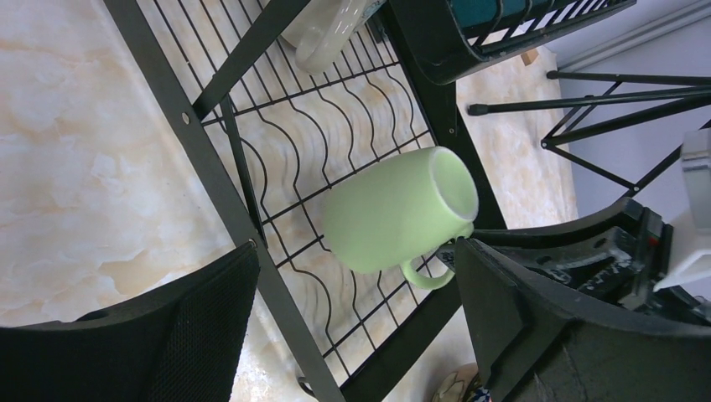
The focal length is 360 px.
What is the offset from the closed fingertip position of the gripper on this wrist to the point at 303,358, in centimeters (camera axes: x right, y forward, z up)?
(-4.4, 12.0, -9.8)

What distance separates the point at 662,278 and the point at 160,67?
1.008 feet

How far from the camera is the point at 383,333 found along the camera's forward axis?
15.13 inches

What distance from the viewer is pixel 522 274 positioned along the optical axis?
4.11 inches

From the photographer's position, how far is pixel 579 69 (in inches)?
31.87

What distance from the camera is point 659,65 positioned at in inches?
27.70

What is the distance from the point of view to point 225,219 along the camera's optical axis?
269 mm

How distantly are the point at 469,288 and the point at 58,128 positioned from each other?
281 millimetres

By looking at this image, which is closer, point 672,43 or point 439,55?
point 439,55

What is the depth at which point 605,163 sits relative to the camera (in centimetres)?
75.6

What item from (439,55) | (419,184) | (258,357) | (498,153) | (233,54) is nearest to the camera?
(439,55)

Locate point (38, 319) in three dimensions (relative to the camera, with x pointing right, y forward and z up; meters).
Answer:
(-0.199, 0.221, -0.073)

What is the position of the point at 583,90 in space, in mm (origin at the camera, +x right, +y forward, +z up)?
(470, 757, 235)

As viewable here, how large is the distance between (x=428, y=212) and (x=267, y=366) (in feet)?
0.632

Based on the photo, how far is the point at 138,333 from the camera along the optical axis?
0.215 feet

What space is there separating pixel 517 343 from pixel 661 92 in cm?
57.5

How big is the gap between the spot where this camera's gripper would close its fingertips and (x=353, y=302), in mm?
233

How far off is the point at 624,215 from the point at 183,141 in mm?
288

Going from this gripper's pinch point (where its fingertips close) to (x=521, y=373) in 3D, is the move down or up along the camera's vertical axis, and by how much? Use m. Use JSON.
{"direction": "down", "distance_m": 0.024}

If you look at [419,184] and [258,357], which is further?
[258,357]

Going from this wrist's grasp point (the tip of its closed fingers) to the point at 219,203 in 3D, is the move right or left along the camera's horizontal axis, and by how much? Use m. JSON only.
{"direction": "left", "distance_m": 0.104}

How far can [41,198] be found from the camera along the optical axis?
23.1 centimetres

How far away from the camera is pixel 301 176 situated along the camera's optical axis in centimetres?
35.5

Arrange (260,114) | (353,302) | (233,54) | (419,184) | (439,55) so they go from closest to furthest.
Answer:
(439,55), (233,54), (419,184), (260,114), (353,302)

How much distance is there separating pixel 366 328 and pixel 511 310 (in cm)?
29.7

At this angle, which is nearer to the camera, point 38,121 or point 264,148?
point 38,121

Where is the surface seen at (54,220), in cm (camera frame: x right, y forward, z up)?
(-20.0, 23.3, -1.3)
